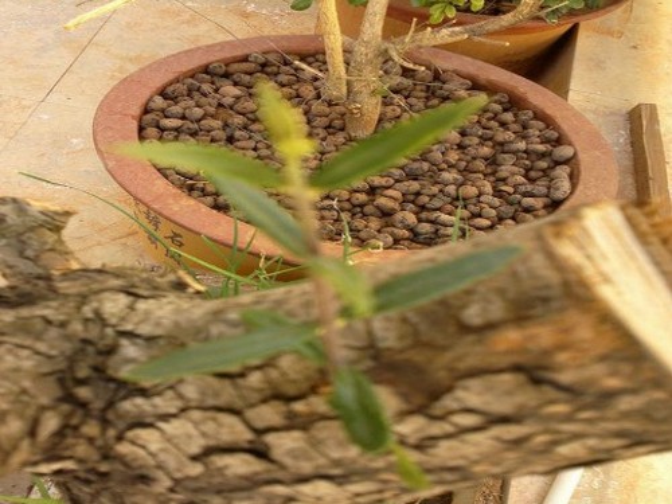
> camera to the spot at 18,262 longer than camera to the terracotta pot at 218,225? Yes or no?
No
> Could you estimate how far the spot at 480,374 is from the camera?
648 mm from the camera.
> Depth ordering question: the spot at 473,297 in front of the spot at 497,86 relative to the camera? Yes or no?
Yes
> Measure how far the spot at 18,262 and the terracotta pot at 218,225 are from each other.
The distance is about 308 mm.
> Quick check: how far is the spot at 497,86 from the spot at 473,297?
It comes to 616 mm.
